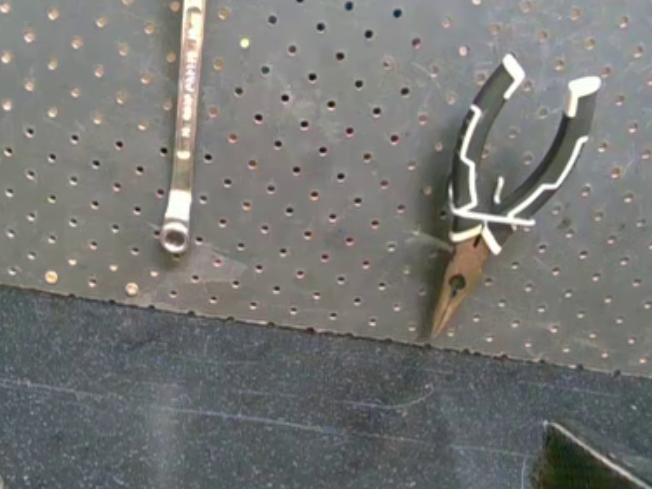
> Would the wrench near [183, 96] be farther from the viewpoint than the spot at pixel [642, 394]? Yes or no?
No.
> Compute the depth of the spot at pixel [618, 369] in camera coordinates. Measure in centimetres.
39.8 cm.
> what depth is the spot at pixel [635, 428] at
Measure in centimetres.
35.3 cm.
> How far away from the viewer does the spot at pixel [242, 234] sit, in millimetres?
344 mm.
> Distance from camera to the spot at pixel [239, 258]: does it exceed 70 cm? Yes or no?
No.
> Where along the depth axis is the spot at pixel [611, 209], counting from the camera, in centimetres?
35.5 cm.
